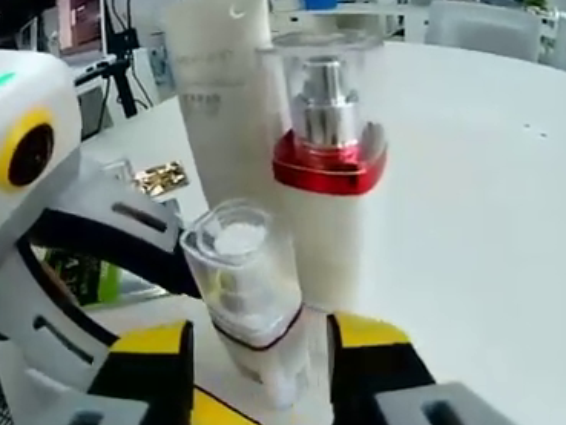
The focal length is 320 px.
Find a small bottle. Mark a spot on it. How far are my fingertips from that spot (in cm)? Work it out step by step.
Where the fingertips would meet: at (287, 309), depth: about 12.8 cm
Small bottle: at (330, 158), depth: about 10.2 cm
Forward = object depth - fingertip depth = 10.2 - 12.8 = -2.6 cm
Right of the fingertips: about 1.1 cm
Down from the fingertips: about -6.1 cm
Distance = sqrt(forward^2 + right^2 + down^2) = sqrt((-2.6)^2 + 1.1^2 + (-6.1)^2) = 6.7 cm
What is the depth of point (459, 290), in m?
0.179
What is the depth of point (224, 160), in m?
0.140
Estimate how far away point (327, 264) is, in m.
0.120
